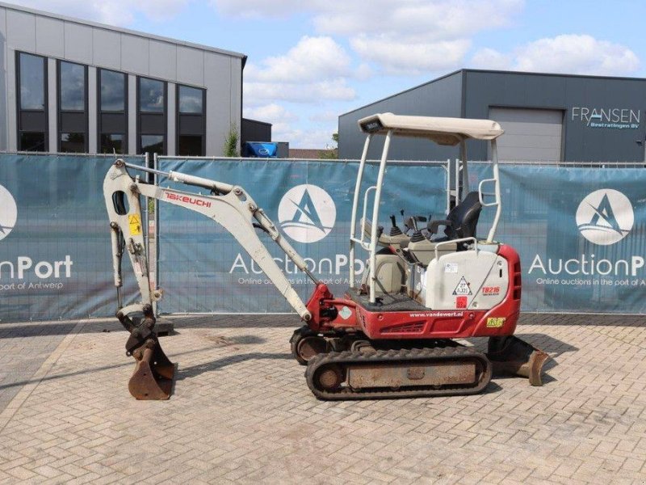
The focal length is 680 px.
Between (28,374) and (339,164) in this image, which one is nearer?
(28,374)

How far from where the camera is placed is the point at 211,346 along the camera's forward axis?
28.0 ft

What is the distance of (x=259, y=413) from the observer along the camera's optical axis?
614cm

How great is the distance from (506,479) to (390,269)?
2892 mm

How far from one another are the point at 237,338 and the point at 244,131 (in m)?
33.9

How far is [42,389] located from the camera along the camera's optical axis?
6758mm

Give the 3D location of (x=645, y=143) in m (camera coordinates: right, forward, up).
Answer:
(14.80, 31.22, 4.54)

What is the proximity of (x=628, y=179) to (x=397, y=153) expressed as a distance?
2168 cm

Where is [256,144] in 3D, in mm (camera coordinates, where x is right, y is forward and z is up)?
(-3604, 36812, 5308)

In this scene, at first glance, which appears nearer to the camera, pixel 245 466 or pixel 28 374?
pixel 245 466

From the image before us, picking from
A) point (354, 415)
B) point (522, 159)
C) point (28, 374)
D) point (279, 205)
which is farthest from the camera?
point (522, 159)

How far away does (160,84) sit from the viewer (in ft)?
105

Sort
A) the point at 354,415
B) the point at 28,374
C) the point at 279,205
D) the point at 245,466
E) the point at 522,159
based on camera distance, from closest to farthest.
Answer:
the point at 245,466, the point at 354,415, the point at 28,374, the point at 279,205, the point at 522,159

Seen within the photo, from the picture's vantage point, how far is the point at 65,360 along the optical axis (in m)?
7.77

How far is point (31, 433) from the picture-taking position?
5.61 metres

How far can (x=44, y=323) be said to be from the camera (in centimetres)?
952

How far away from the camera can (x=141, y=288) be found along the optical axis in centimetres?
680

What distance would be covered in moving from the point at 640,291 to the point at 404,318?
15.4ft

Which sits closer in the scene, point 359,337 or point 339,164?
point 359,337

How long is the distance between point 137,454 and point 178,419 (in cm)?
78

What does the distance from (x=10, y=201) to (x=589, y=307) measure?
796 cm

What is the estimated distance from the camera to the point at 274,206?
30.7 ft

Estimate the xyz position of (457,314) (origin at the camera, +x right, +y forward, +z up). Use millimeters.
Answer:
(1326, 6711, -713)
